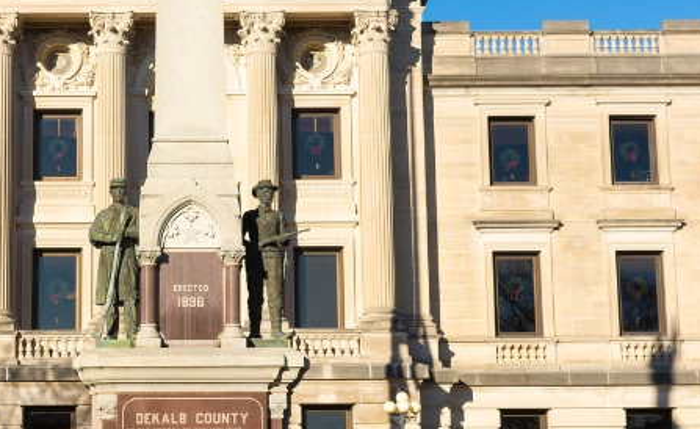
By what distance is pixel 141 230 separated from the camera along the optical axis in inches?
616

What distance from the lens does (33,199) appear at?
1633 inches

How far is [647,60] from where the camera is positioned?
151ft

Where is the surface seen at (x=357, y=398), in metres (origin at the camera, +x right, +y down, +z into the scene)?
(0.22, 5.36, 39.54)

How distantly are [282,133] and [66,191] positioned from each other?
7025mm

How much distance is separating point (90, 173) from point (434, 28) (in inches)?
493

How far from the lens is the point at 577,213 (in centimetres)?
4517

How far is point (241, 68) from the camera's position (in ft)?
140

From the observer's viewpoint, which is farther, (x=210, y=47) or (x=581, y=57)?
(x=581, y=57)

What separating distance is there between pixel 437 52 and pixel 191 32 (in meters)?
29.9

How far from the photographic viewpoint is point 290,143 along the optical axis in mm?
43036

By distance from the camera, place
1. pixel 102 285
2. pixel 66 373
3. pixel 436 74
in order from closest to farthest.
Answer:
pixel 102 285
pixel 66 373
pixel 436 74

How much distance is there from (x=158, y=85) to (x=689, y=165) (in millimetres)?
32499

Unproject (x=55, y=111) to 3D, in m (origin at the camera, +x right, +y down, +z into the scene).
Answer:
(-9.35, -3.29, 42.46)

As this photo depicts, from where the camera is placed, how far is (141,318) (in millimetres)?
15347

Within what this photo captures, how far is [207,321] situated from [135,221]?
59.7 inches

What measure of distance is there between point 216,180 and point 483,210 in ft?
96.7

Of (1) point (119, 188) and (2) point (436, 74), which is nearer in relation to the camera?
(1) point (119, 188)

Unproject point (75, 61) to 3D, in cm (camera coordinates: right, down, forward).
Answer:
(-870, -488, 4256)

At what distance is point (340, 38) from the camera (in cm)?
4375

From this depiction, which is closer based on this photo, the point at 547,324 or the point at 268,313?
the point at 268,313

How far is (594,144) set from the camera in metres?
45.7

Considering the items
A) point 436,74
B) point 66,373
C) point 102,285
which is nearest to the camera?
point 102,285
